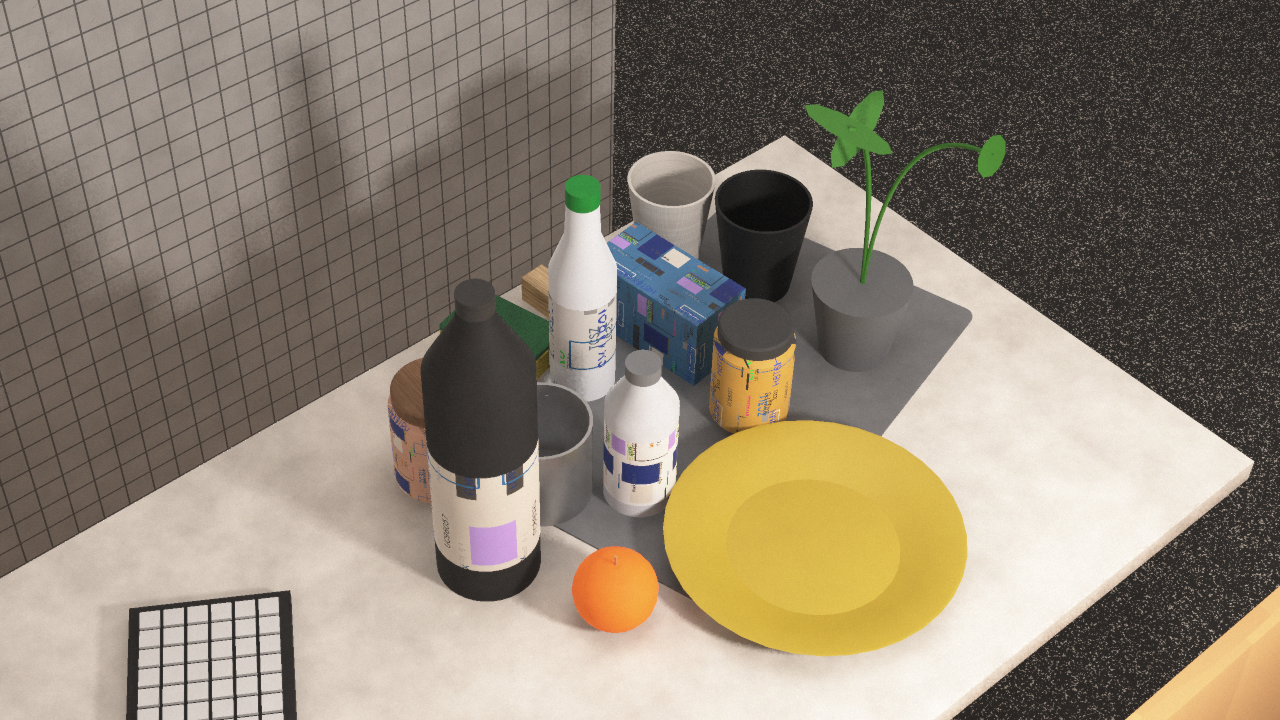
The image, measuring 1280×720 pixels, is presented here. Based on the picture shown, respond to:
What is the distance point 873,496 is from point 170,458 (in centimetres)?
83.4

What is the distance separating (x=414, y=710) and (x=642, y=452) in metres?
0.28

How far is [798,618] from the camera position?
1598 mm

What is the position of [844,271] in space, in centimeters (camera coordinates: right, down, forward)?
(18.7, -8.1, 178.0)

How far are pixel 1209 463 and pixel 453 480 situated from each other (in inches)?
27.24

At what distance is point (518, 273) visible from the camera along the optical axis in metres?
2.36

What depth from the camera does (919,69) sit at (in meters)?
3.48

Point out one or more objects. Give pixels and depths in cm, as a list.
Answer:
- bottle (640, 438): 160.7 cm

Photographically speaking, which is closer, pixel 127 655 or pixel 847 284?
pixel 127 655

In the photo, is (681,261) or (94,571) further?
(681,261)

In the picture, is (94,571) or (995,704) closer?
(94,571)

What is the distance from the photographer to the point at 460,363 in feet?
4.72

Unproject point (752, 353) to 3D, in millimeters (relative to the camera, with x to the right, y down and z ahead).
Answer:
(96, -6, 1669)

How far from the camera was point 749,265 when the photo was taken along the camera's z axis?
1.82m

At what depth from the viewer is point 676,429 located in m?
1.63

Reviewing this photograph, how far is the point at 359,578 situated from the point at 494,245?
29.40 inches

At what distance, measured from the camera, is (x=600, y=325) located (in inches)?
67.34

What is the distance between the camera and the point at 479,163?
7.212ft
